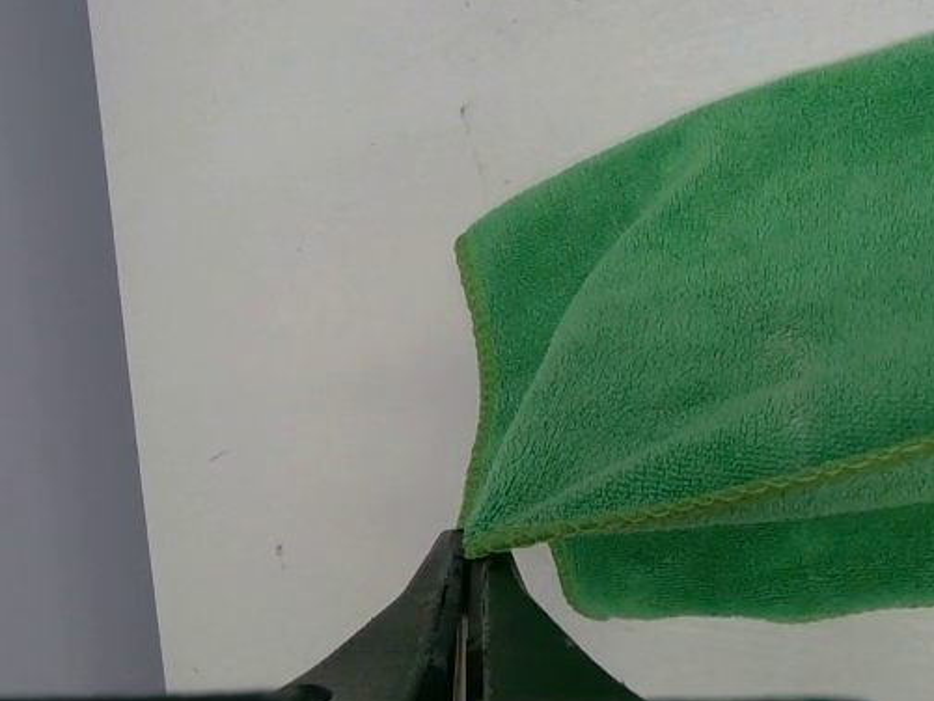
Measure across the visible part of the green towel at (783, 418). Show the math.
Physical size ~ 14.8 cm
Edges: (778, 81), (786, 618)
Apparent size = sqrt((786 - 778)**2 + (618 - 81)**2) = 537 px
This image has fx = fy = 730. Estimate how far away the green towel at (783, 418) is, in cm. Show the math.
Depth = focal length * physical size / apparent size = 730 * 14.8 / 537 = 20.1 cm
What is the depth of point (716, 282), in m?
0.189
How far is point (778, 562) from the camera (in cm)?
20.6
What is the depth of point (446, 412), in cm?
25.2
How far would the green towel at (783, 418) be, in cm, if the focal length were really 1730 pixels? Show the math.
Depth = focal length * physical size / apparent size = 1730 * 14.8 / 537 = 47.7 cm
